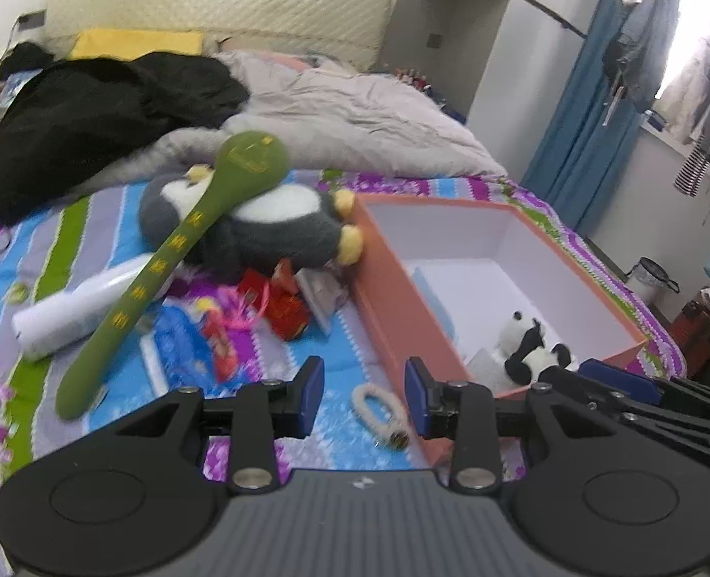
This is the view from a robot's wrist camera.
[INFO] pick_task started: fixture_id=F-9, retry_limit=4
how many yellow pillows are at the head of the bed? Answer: One
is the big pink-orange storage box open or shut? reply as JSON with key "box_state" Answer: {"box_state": "open"}
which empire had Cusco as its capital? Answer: The Inca Empire
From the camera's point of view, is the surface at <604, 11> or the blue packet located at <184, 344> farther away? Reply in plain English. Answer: Looks like the surface at <604, 11>.
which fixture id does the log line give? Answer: F-9
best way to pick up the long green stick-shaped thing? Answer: Grip it mid-shaft, gently
